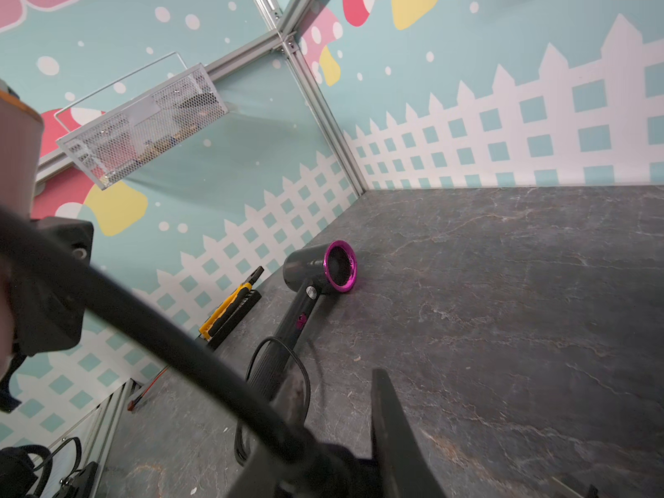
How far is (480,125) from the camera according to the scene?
44.1 centimetres

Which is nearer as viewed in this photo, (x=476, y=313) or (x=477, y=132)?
(x=476, y=313)

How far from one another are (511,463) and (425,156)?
1.633 ft

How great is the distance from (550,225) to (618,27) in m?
0.190

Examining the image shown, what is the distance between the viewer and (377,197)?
0.675 meters

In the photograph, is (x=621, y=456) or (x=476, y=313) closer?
(x=621, y=456)

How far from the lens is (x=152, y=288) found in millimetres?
628

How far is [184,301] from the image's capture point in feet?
2.173

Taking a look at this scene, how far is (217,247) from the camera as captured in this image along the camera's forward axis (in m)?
0.677

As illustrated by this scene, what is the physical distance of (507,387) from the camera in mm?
224

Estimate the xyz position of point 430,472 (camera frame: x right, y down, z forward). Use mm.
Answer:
(21, 45, 62)

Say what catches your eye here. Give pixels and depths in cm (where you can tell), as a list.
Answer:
- cord (132, 310)
- black dryer (322, 267): 41.2 cm

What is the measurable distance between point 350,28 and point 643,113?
46.0 cm

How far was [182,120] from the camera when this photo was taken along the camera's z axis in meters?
0.486

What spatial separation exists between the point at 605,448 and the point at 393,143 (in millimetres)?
561

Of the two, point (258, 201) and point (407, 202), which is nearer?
point (407, 202)

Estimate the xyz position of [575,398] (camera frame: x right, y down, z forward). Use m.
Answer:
(0.169, 0.096, 0.197)

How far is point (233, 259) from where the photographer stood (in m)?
0.699
